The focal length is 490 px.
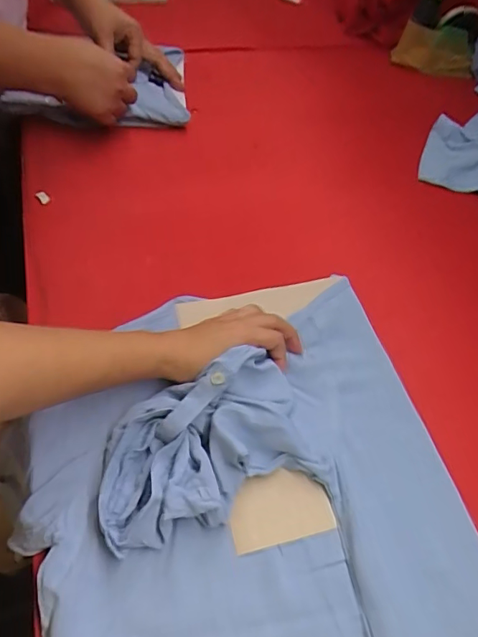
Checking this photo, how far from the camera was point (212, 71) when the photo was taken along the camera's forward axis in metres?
0.77

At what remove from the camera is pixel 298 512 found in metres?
0.41

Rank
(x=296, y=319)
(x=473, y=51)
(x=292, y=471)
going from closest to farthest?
(x=292, y=471) → (x=296, y=319) → (x=473, y=51)

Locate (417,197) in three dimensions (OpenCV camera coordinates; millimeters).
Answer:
(248, -169, 683)

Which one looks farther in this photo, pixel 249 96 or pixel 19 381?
pixel 249 96

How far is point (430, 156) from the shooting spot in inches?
28.70

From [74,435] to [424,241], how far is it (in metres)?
0.49

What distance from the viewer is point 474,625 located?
1.219ft

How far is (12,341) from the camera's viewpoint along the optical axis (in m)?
0.34

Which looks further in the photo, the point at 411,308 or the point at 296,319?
the point at 411,308

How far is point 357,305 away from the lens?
1.764 ft

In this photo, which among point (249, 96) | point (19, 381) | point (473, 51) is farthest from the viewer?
point (473, 51)

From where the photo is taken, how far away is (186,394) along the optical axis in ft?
1.37

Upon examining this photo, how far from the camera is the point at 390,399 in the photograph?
477 millimetres

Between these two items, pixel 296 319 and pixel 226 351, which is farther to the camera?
pixel 296 319

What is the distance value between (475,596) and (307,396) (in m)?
0.20

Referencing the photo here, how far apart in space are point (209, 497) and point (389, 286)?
35.6 cm

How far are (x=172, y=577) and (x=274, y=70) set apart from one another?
81.1 cm

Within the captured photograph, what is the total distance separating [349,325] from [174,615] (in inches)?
12.32

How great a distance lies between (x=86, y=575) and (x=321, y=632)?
0.18m

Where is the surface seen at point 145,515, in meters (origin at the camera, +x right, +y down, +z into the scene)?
(-0.072, 0.152, 0.374)

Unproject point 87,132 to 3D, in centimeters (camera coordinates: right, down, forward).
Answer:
(-21.4, -26.4, 68.2)

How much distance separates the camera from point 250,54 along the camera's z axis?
2.888 ft
